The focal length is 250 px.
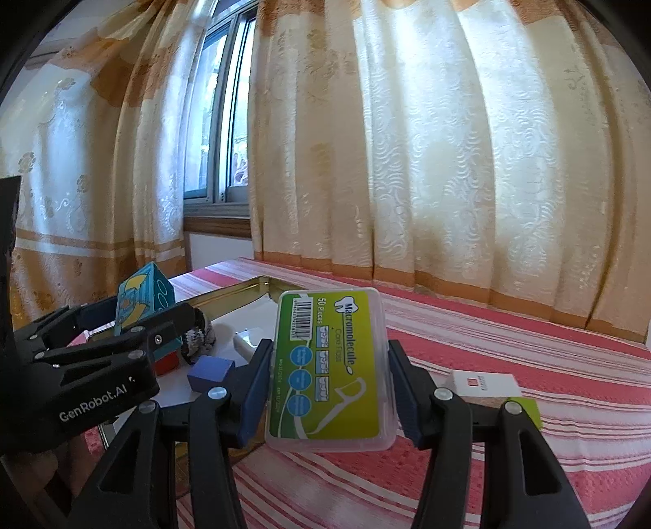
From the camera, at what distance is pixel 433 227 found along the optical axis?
44.7cm

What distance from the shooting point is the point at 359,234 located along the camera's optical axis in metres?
0.501

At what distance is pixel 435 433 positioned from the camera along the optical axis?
0.060 metres

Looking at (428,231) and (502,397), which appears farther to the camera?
(428,231)

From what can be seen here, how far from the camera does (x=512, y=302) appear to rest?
39.2 centimetres

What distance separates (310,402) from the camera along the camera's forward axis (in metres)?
0.090

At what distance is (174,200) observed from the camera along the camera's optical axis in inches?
30.72

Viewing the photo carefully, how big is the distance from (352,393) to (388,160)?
1.366 feet

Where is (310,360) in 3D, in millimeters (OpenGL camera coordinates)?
(-8, -34, -101)

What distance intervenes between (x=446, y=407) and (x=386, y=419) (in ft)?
0.087

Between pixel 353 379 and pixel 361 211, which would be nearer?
pixel 353 379

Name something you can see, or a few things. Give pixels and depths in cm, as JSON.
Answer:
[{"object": "counter", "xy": [509, 350], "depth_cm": 28.2}, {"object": "white carton", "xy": [482, 383], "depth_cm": 19.6}, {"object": "blue cube", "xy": [212, 372], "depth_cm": 20.4}, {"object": "small white box", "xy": [248, 344], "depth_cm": 22.1}]

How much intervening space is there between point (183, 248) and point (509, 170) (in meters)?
1.053

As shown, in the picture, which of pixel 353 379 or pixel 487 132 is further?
pixel 487 132

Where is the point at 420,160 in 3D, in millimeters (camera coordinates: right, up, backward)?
(185, 241, -435)

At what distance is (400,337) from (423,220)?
10.17 inches

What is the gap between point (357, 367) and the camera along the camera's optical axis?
98mm

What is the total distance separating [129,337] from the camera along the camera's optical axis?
0.279 ft
